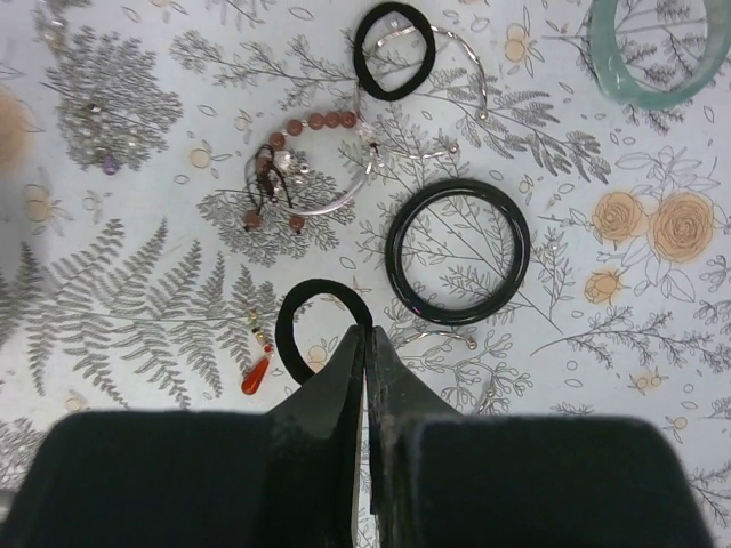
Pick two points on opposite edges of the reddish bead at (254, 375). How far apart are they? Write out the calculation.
Actual size ≈ 2.0 cm
Opposite edges: (246, 392), (264, 358)
Size in pixels = √((264 − 246)² + (392 − 358)²) = 38 px
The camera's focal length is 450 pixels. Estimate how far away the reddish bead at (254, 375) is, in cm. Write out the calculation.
Distance from the camera = focal length × actual size ÷ size in pixels = 450 × 2.0 ÷ 38 = 23.7 cm
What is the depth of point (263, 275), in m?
0.229
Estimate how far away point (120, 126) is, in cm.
20.8
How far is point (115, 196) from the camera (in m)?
0.214
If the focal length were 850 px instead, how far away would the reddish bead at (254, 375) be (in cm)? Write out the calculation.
Distance from the camera = focal length × actual size ÷ size in pixels = 850 × 2.0 ÷ 38 = 44.7 cm
